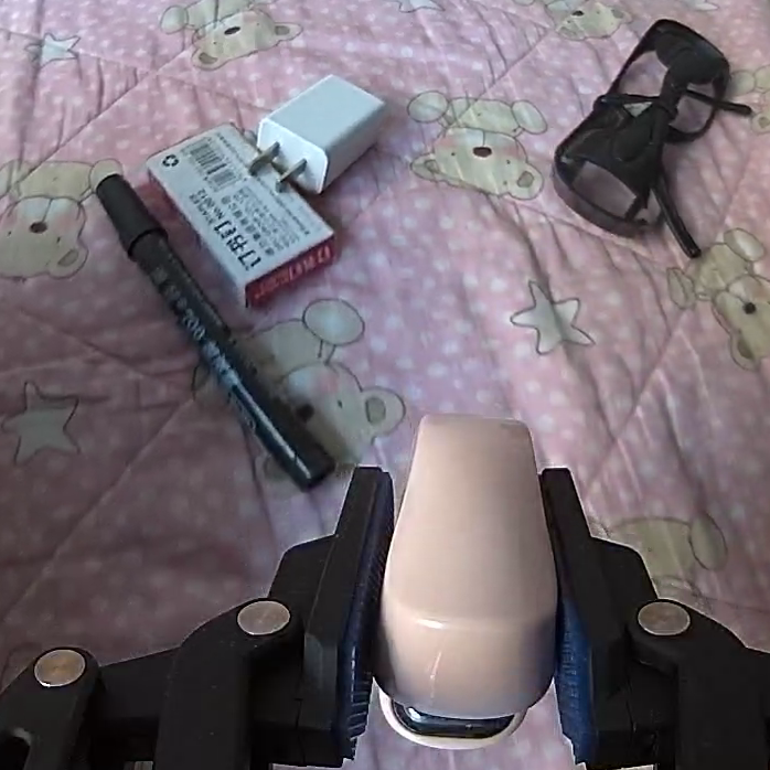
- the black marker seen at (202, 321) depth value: 0.199 m
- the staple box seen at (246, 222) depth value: 0.216 m
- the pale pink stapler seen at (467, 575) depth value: 0.081 m
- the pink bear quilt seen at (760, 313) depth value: 0.255 m
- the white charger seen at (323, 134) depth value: 0.229 m
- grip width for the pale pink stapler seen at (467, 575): 0.022 m
